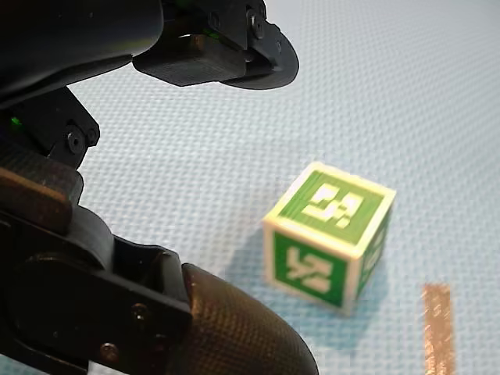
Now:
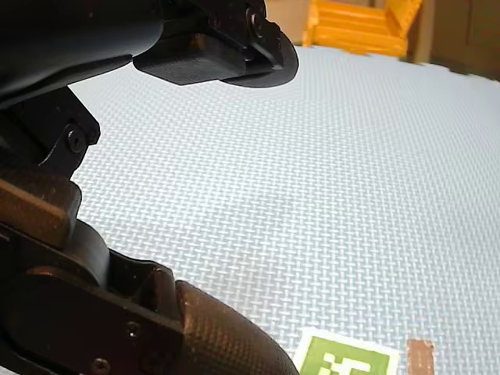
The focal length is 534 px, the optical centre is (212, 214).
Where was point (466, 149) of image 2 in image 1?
[477, 76]
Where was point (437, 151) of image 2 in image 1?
[445, 78]
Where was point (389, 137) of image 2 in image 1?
[394, 63]
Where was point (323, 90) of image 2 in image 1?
[324, 17]
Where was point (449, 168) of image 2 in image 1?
[459, 96]
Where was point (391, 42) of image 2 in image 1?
out of view
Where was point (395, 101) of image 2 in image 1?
[400, 26]
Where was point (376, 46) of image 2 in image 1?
out of view
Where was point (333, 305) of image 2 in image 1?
hidden
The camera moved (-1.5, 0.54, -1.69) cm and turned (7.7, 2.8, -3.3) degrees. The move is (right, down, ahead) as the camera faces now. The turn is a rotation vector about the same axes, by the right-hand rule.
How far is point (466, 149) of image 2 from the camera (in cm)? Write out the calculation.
Match in image 1: (477, 76)
Lens distortion: too large to triangulate
Depth ~ 33.3 cm
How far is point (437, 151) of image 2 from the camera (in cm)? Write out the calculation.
Match in image 1: (445, 78)
Lens distortion: too large to triangulate
Depth ~ 32.9 cm
